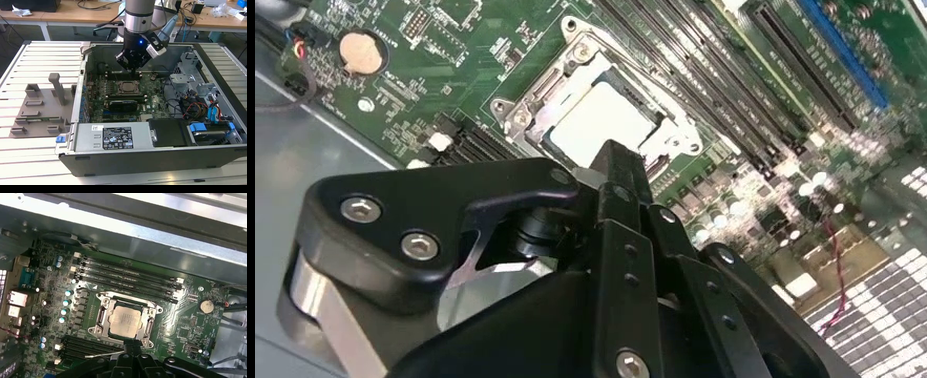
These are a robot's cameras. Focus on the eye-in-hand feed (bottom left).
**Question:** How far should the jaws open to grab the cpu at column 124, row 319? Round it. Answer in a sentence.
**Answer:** Side to side, the width of the cpu at column 124, row 319 is about 5 centimeters.

